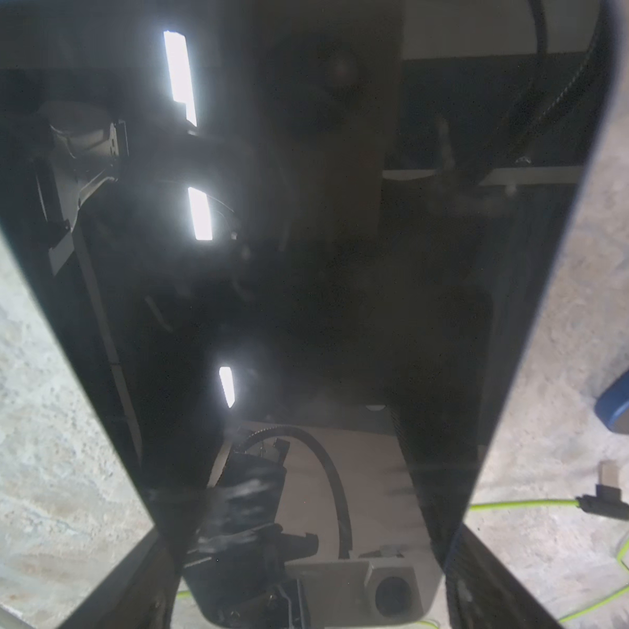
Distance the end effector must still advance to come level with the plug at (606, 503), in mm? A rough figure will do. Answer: 36 mm
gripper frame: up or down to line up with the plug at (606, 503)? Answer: down
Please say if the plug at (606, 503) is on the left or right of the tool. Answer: right
